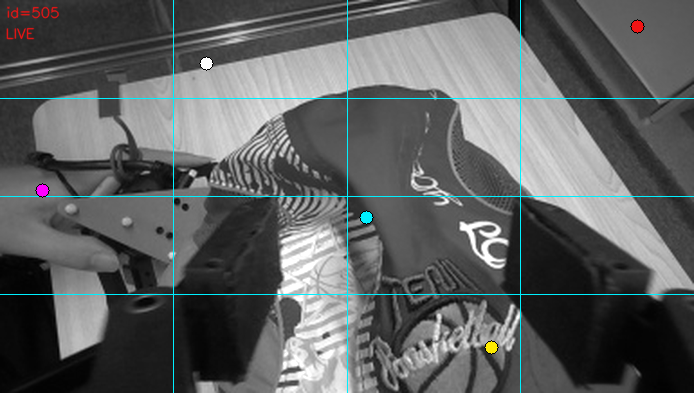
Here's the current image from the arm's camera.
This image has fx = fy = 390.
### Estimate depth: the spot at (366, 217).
Looking through the camera, the spot at (366, 217) is about 11.5 cm away.

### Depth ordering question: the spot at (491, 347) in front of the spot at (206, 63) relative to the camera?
Yes

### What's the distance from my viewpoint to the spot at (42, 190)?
The distance from the camera to the spot at (42, 190) is 27.7 cm.

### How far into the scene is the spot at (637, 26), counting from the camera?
Seen from the camera, the spot at (637, 26) lies at a depth of 124.9 cm.

